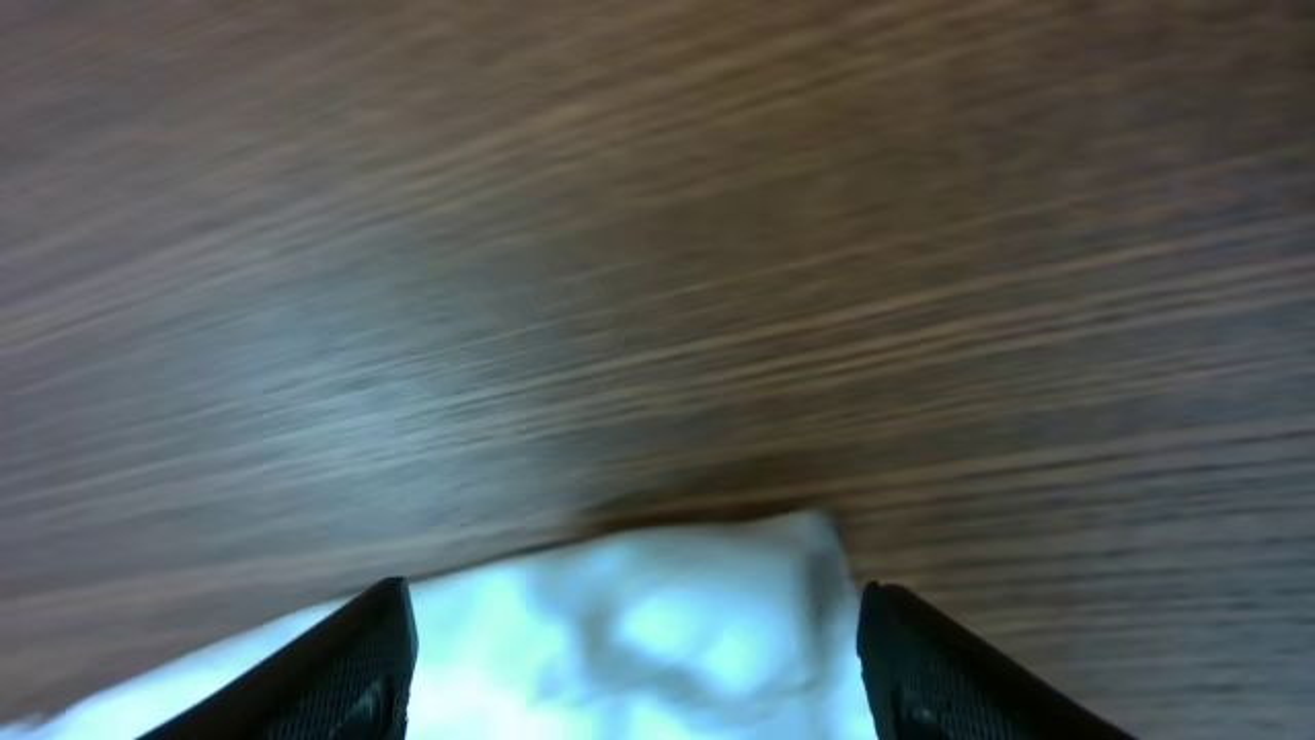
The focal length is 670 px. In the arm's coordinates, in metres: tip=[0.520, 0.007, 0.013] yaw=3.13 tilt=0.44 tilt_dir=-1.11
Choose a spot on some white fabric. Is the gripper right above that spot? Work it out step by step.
White fabric: at (650, 634)
Spot straight below the gripper: (675, 564)
Offset right in the image ≈ -0.004 m
Offset up in the image ≈ -0.012 m
Image right, in the arm's axes = (cos(yaw), sin(yaw)) = (cos(3.13), sin(3.13)) = (-1.000, 0.012)
Image up, in the arm's axes = (-sin(yaw), cos(yaw)) = (-0.012, -1.000)
Move = offset right * image right + offset up * image up = -0.004 * (-1.000, 0.012) + (-0.012) * (-0.012, -1.000) = (0.004, 0.012) m
Target = tip + move = (0.520, 0.007) + (0.004, 0.012) = (0.524, 0.019) m
Distance to move = sqrt(0.004^2 + 0.012^2) = 0.013 m
Lined up (within 0.02 m)? 0.013 < 0.02, so yes
